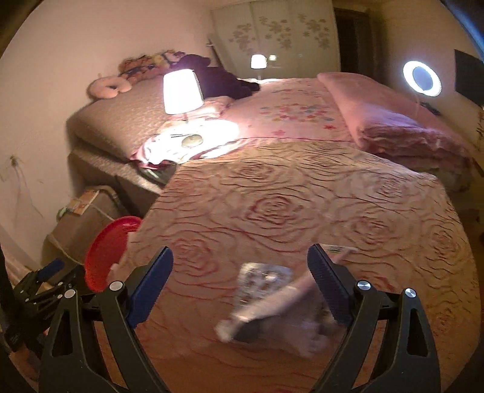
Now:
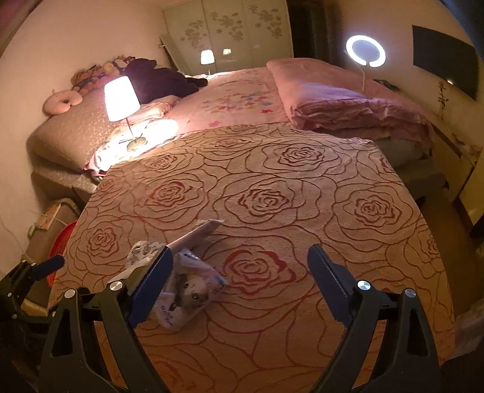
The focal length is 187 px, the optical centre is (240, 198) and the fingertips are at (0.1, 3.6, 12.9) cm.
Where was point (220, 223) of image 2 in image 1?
[354, 251]
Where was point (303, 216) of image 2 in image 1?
[402, 246]
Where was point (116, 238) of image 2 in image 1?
[213, 255]
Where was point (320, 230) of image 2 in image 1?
[412, 259]
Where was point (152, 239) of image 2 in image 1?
[268, 261]
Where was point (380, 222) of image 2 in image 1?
[447, 255]
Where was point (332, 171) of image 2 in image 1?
[416, 205]
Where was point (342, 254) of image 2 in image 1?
[426, 280]
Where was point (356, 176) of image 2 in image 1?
[431, 211]
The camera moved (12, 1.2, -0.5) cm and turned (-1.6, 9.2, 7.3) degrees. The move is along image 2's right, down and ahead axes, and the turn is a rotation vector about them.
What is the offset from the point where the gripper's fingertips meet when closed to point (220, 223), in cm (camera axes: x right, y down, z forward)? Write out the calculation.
In image 1: (354, 251)
Lens distortion: too large to triangulate
Estimated depth: about 19.2 cm
Right of the camera = (x - centre x) * depth / focal length = (220 - 240) * 19.2 / 187 = -2.1 cm
Down from the camera = (y - centre y) * depth / focal length = (223 - 198) * 19.2 / 187 = 2.6 cm
Offset = (right, down, depth) - fingertips = (-2.1, 2.6, 19.2) - (0.1, 3.6, 12.9) = (-2.2, -1.0, 6.3) cm
Would the fingertips close on that exact spot? no
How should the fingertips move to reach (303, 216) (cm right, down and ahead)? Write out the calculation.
In image 1: (402, 246)
Lens distortion: too large to triangulate
Estimated depth: about 21.6 cm
Right of the camera: about 7.6 cm
Down from the camera: about 2.1 cm
Offset = (right, down, depth) - fingertips = (7.6, 2.1, 21.6) - (0.1, 3.6, 12.9) = (7.5, -1.5, 8.7) cm
Would the fingertips close on that exact spot? no
